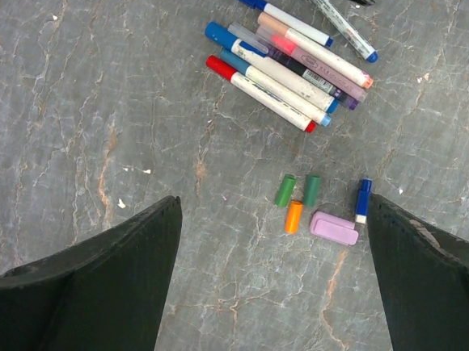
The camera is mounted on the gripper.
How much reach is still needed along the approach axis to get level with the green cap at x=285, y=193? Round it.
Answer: about 0.11 metres
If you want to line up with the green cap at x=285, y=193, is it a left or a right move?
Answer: right
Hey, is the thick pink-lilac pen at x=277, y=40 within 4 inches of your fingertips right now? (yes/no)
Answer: no
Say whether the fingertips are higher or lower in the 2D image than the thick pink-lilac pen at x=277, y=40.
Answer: lower
